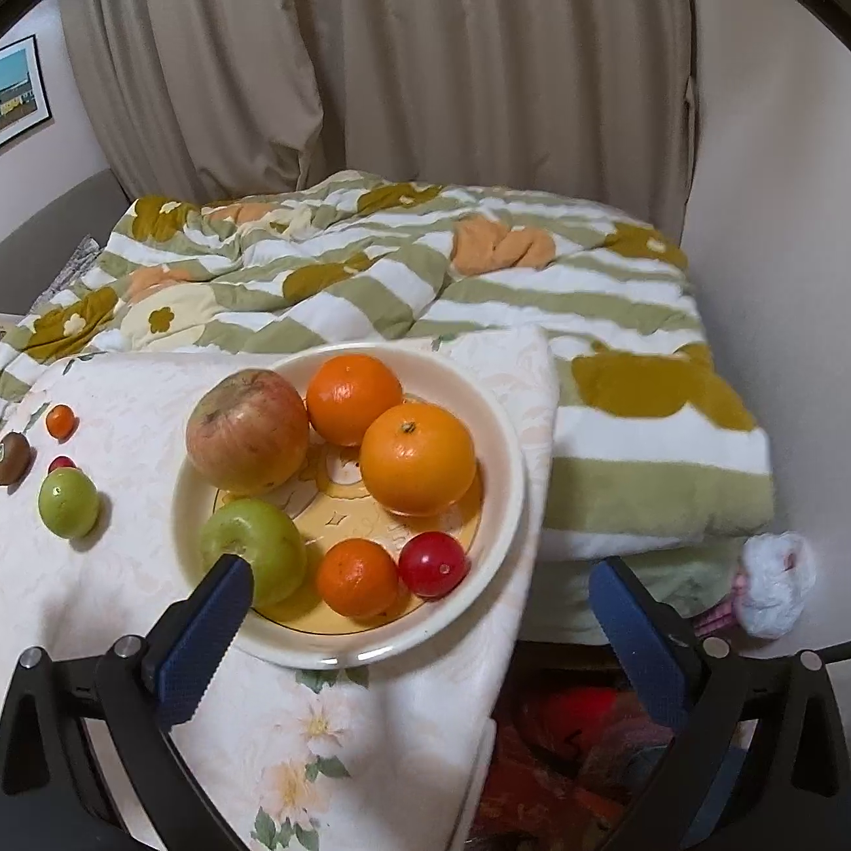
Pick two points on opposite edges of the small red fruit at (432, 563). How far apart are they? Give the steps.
Real size ≈ 2.9 cm
Opposite edges: (408, 588), (455, 540)
Size in the image = √((455 − 408)² + (588 − 540)²) = 67 px
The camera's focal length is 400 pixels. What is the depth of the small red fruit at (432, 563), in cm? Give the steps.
Depth = focal length × real size / size in the image = 400 × 2.9 / 67 = 17.3 cm
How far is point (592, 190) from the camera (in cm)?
101.3
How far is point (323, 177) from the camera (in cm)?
113.4
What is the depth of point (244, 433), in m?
0.182
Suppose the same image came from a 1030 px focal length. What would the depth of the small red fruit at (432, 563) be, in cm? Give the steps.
Depth = focal length × real size / size in the image = 1030 × 2.9 / 67 = 44.6 cm
